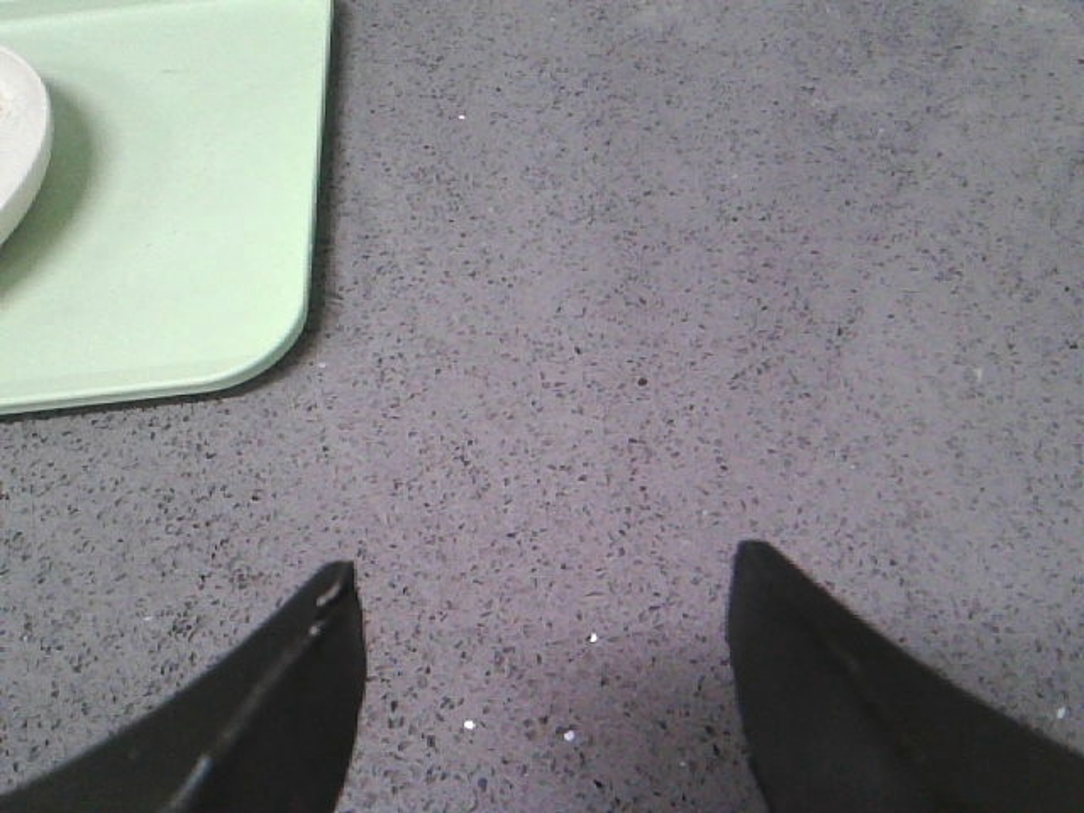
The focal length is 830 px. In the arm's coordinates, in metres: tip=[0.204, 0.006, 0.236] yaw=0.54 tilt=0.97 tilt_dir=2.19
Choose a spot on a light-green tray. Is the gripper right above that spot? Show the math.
Light-green tray: pixel (156, 261)
Where the gripper would land: (615, 787)
Offset right in the picture ≈ -0.173 m
Offset up in the picture ≈ 0.198 m
Picture right, in the arm's axes = (cos(yaw), sin(yaw)) = (cos(0.54), sin(0.54)) = (0.858, 0.514)
Picture up, in the arm's axes = (-sin(yaw), cos(yaw)) = (-0.514, 0.858)
Move = offset right · picture right + offset up · picture up = -0.173 · (0.858, 0.514) + 0.198 · (-0.514, 0.858) = (-0.250, 0.081) m
Goal = tip + move = (0.204, 0.006) + (-0.250, 0.081) = (-0.046, 0.087) m
Distance to move = √((-0.250)² + 0.081²) = 0.263 m
Lined up (within 0.02 m)? 0.263 ≥ 0.02, so no
